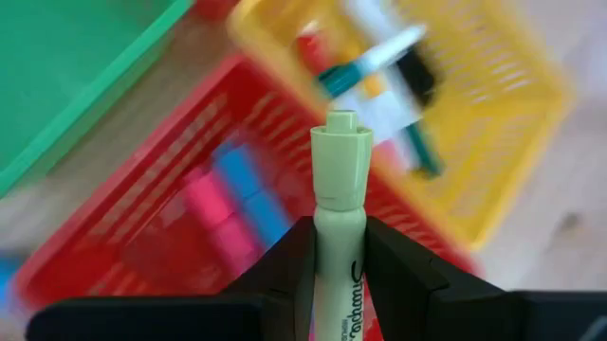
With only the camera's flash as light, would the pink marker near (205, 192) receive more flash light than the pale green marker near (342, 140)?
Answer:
no
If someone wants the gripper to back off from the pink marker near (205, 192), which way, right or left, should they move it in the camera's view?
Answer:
right
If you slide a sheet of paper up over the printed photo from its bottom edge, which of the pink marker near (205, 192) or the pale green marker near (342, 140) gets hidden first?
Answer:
the pink marker
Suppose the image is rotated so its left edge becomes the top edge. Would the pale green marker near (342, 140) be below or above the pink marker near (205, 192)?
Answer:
below
